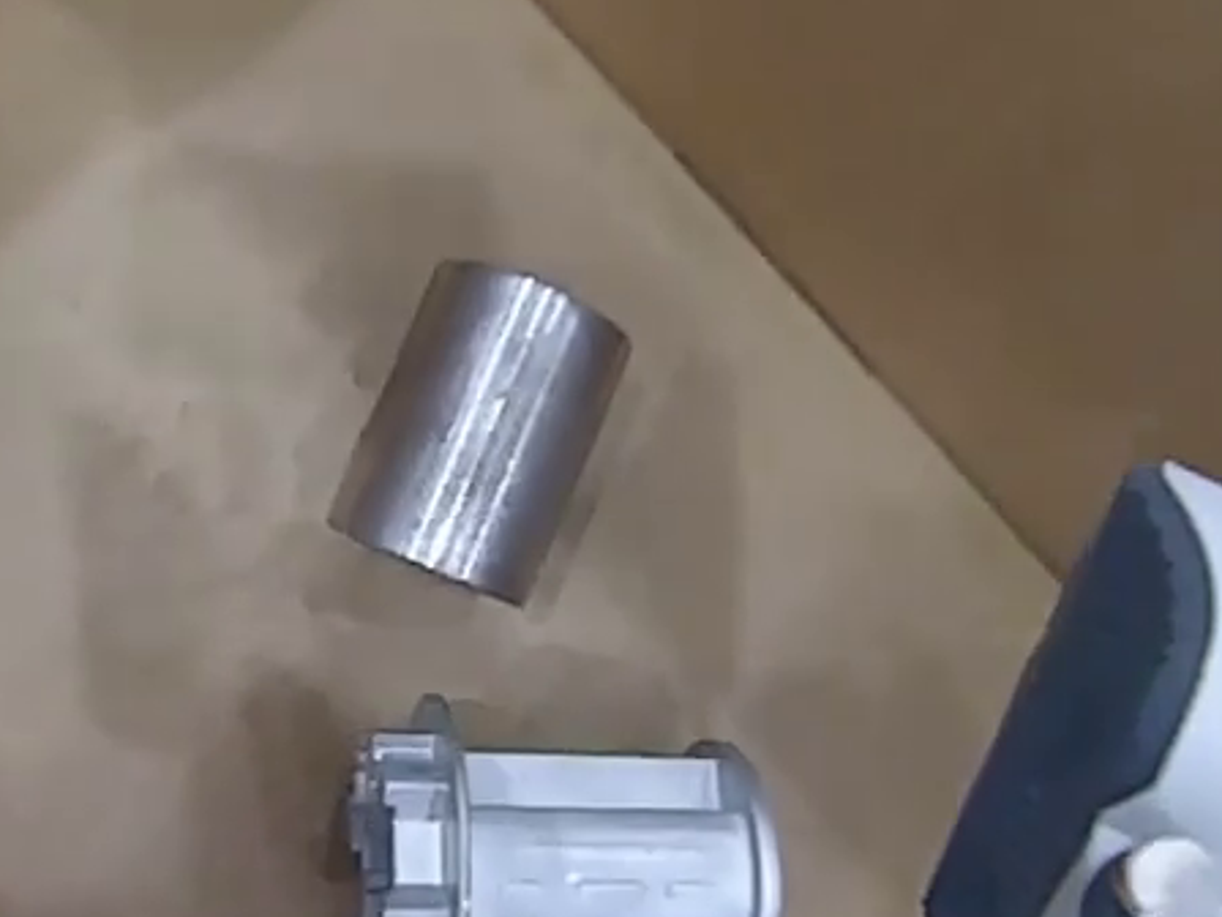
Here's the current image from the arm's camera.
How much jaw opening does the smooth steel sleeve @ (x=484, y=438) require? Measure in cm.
Approximately 3.7 cm.
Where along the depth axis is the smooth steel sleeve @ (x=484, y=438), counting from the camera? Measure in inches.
8.6 in.
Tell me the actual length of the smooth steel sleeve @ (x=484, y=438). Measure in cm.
5.2 cm or so.
